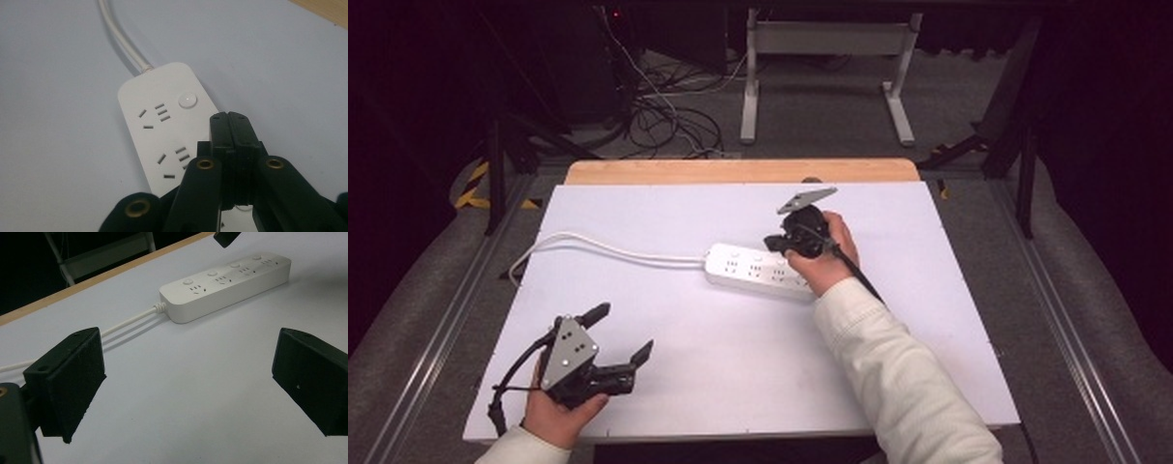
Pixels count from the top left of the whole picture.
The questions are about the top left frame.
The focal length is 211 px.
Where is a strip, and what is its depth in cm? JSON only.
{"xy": [161, 128], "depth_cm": 15.8}
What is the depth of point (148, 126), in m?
0.159
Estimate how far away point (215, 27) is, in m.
0.260
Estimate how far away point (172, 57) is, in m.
0.237
